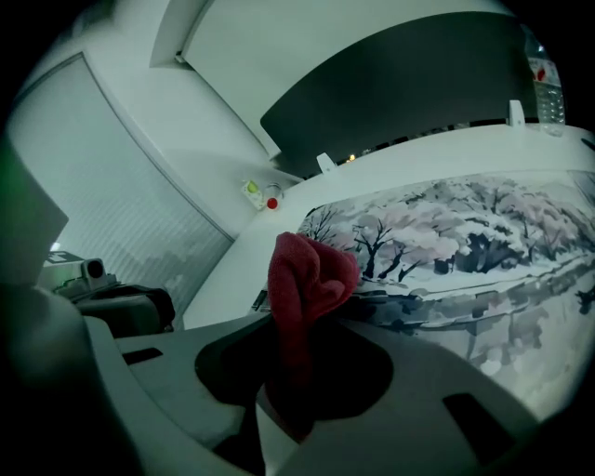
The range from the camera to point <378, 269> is 12 centimeters.
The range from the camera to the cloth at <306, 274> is 9 centimeters.
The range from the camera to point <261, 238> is 35 centimeters.
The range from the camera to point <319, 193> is 33 centimeters.
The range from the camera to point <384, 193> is 18 centimeters.
